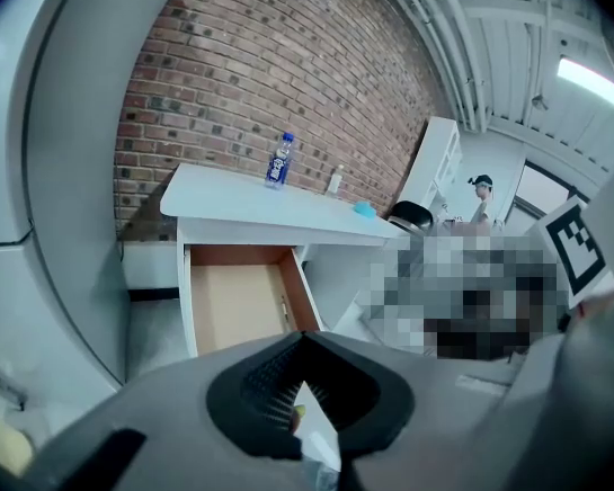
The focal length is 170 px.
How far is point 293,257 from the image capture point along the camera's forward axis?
480 millimetres

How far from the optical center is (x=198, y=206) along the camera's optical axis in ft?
0.763

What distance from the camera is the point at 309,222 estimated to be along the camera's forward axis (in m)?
0.374

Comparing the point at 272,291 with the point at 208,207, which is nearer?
the point at 208,207

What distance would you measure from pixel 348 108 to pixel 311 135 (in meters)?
0.321

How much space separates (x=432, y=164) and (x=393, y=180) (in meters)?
0.406

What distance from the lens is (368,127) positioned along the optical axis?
3.333 feet

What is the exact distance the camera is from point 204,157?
0.610 metres

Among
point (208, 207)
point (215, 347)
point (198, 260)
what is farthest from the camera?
point (198, 260)

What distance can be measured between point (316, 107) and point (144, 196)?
3.033ft

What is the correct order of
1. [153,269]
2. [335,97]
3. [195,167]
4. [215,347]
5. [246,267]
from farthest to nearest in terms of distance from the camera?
1. [335,97]
2. [153,269]
3. [195,167]
4. [246,267]
5. [215,347]

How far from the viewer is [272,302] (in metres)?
0.458

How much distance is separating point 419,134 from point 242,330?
210.7 cm

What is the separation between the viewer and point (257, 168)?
77.5cm

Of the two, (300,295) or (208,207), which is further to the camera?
(300,295)

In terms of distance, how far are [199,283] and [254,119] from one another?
0.715 metres

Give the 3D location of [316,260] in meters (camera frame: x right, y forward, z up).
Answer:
(0.061, 1.129, -0.101)

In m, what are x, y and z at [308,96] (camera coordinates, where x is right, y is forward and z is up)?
(0.015, 0.705, 0.755)

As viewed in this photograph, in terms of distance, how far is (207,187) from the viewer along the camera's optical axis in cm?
34.8

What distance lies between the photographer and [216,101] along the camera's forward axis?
0.519m

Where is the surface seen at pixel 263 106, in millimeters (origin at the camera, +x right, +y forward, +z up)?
(-188, 630, 629)

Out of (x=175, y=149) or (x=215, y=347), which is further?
(x=175, y=149)

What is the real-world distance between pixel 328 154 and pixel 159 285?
1.216 meters
